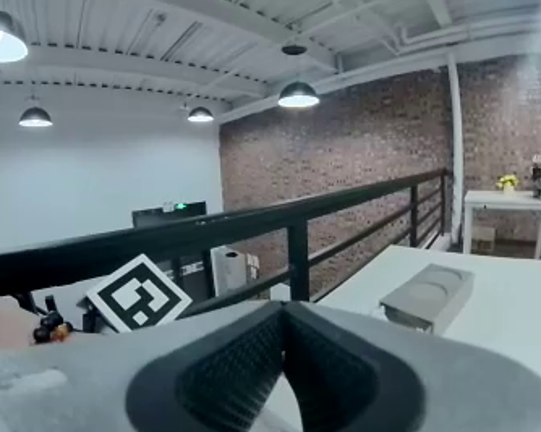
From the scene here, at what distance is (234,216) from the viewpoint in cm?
61.2

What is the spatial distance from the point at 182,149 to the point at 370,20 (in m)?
4.865

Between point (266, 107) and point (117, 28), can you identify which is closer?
point (117, 28)

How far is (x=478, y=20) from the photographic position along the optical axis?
190.7cm

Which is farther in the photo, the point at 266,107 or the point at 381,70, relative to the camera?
the point at 266,107

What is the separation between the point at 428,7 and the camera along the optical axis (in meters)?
1.936

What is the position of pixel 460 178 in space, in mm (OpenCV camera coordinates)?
(2354, -404, 2522)

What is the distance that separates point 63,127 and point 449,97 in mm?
6678

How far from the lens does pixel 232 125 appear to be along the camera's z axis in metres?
6.021

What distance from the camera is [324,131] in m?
4.044

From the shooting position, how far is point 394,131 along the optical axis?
316.4 centimetres

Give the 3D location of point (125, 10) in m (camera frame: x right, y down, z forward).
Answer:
(-1.706, -2.262, 1.993)

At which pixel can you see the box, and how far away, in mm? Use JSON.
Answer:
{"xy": [428, 295], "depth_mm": 432}

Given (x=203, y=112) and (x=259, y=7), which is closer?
(x=259, y=7)

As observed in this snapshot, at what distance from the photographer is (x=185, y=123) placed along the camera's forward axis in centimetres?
554.2

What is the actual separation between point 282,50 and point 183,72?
2144 millimetres

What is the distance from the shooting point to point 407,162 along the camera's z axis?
10.206ft

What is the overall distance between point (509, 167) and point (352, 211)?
234.2 centimetres
